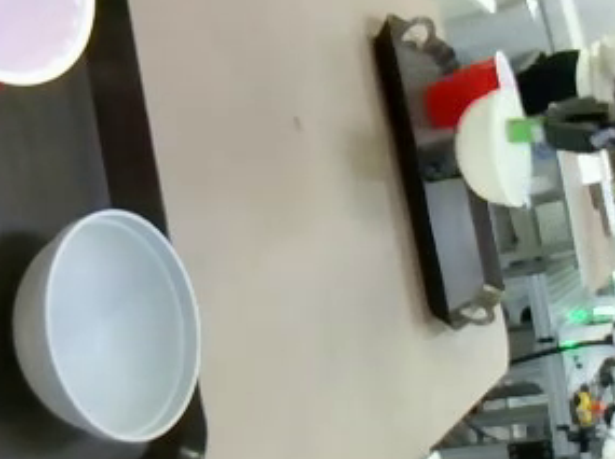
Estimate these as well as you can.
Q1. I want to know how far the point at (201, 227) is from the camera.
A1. About 56.2cm.

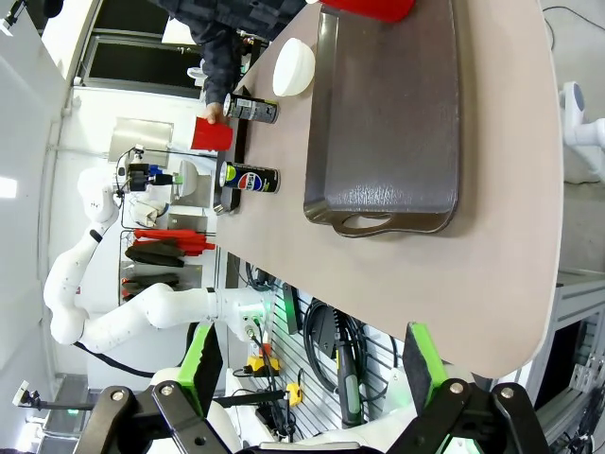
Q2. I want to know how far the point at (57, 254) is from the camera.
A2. About 363.6cm.

